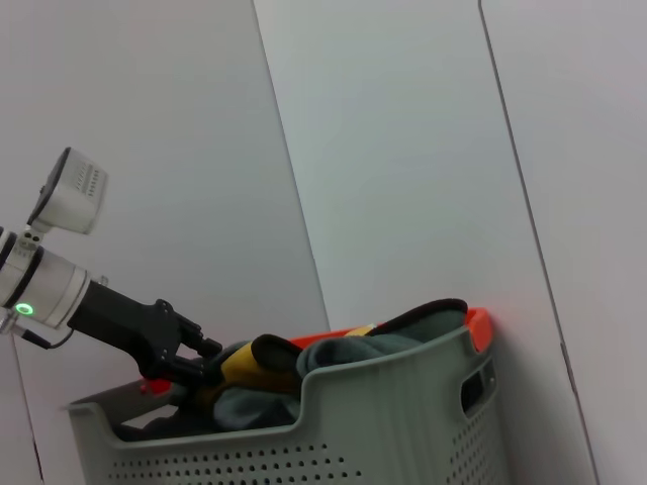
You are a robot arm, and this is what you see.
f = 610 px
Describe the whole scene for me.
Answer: A grey plastic basket with small holes in its sides is filled with cloth items in grey, black, yellow and orange-red. A white robot arm with a black gripper reaches into it from the left. Behind them are plain pale panels with thin seams between them.
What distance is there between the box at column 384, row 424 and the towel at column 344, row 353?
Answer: 0.068 meters.
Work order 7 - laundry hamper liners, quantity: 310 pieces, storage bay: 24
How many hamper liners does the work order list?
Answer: The work order lists 310 pieces.
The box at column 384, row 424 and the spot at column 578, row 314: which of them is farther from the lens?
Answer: The spot at column 578, row 314.
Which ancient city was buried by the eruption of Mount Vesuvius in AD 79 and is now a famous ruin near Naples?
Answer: Pompeii
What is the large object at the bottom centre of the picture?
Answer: A grey plastic basket
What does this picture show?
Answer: It shows a robot arm reaching its black gripper into a grey basket full of fabric items.
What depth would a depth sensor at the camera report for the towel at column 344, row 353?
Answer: 0.454 meters.
